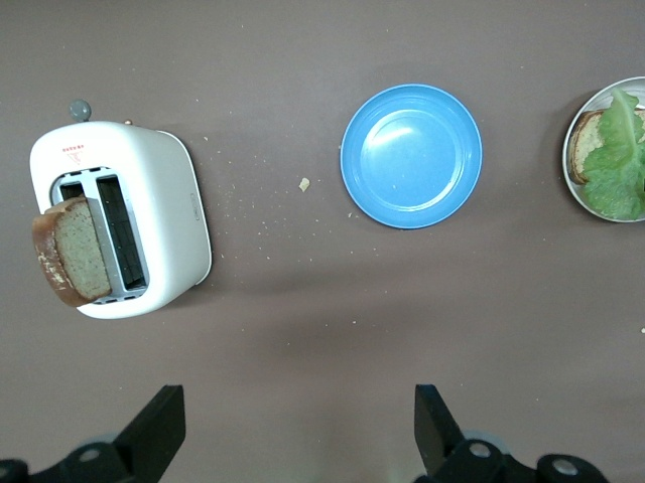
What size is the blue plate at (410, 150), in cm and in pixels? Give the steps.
True size ≈ 19.9 cm
Edges: (411, 85), (411, 227)
Apparent size = 227 − 85 = 142 px
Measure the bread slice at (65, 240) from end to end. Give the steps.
True size ≈ 10.2 cm
Edges: (56, 206), (83, 303)
Apparent size = √((83 − 56)² + (303 − 206)²) = 101 px
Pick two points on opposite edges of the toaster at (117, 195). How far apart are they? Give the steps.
True size ≈ 21.6 cm
Edges: (99, 121), (147, 312)
Apparent size = √((147 − 99)² + (312 − 121)²) = 197 px
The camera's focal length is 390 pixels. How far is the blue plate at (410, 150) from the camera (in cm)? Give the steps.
Distance from the camera = focal length × true size / apparent size = 390 × 19.9 / 142 = 54.7 cm
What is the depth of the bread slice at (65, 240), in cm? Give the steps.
Distance from the camera = focal length × true size / apparent size = 390 × 10.2 / 101 = 39.4 cm
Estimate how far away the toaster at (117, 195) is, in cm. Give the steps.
Distance from the camera = focal length × true size / apparent size = 390 × 21.6 / 197 = 42.8 cm
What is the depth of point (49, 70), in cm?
55.8
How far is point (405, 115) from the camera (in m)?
0.551
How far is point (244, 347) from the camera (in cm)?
62.6
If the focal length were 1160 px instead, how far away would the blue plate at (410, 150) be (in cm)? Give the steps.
Distance from the camera = focal length × true size / apparent size = 1160 × 19.9 / 142 = 162.6 cm
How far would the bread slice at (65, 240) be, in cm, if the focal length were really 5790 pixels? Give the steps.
Distance from the camera = focal length × true size / apparent size = 5790 × 10.2 / 101 = 584.7 cm
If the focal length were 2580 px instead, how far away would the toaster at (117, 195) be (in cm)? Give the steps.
Distance from the camera = focal length × true size / apparent size = 2580 × 21.6 / 197 = 282.9 cm
